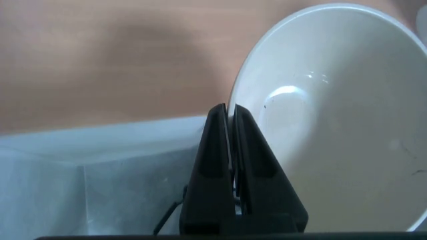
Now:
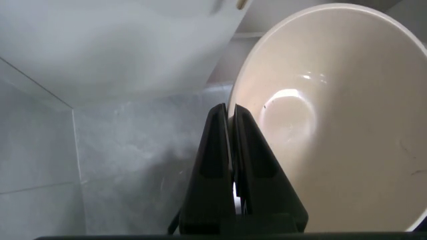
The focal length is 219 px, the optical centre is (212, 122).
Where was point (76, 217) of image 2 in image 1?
out of view
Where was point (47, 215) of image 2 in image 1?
out of view
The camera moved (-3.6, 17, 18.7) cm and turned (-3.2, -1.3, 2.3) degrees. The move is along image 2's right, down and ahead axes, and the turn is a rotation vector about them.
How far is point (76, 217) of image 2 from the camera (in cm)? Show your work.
In image 1: out of view, so can't triangulate
Estimated depth ≈ 61.7 cm
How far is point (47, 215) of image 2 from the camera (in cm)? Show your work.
In image 1: out of view, so can't triangulate
Estimated depth ≈ 46.7 cm
